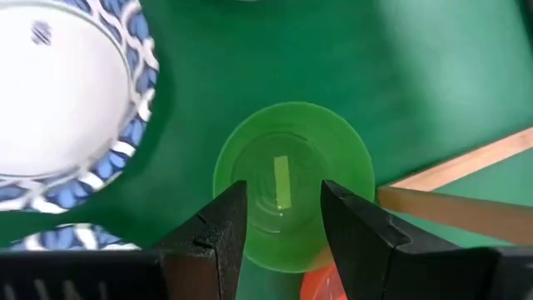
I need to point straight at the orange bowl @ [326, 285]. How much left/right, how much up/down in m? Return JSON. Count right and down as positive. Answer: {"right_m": 0.033, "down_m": 0.105}
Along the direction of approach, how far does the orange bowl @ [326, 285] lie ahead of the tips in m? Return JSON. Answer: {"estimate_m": 0.053}
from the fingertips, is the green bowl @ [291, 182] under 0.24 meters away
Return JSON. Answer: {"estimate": true}
